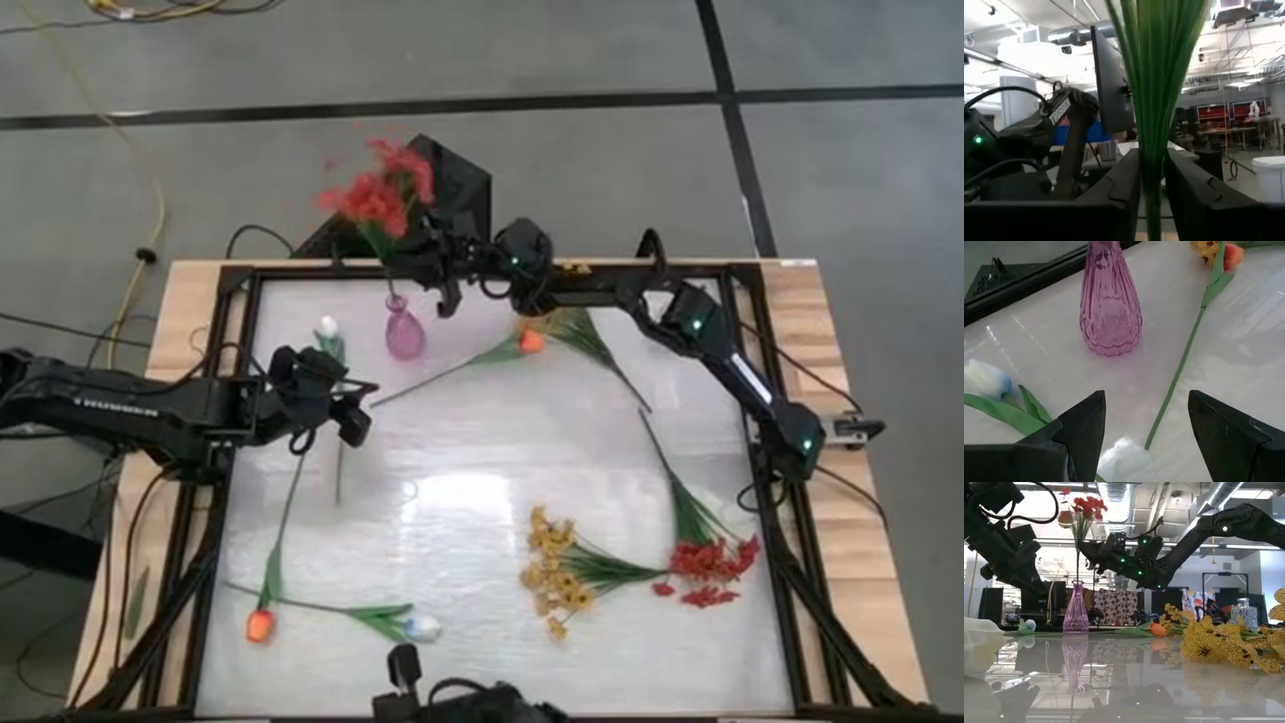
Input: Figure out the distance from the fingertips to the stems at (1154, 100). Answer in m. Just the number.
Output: 0.036
